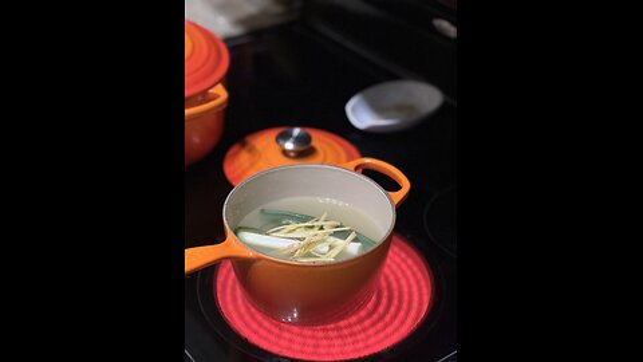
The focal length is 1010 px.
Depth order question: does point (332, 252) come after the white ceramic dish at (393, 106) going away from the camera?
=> Nope
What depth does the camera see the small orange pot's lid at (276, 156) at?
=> I'd say 142.2 centimeters.
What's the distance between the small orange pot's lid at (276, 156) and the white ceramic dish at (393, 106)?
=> roughly 25.7 centimeters
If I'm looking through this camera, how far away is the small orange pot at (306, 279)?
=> The small orange pot at (306, 279) sits about 107.4 centimeters away.
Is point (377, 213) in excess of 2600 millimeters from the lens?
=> Nope
